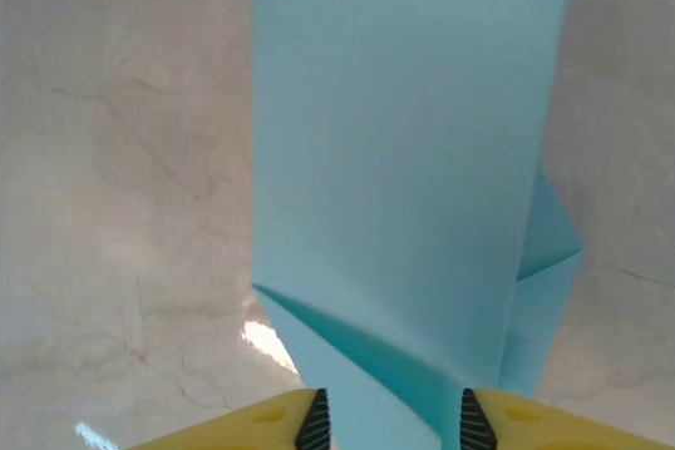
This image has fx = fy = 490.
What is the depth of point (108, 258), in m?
0.195
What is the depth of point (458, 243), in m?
0.142
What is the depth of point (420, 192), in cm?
14.5
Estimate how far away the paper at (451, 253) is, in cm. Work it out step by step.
Real size ≈ 10.8 cm
Edges: (254, 253), (580, 253)
Size in the image = 580 - 254 = 326 px
Depth = focal length * real size / size in the image = 490 * 10.8 / 326 = 16.2 cm
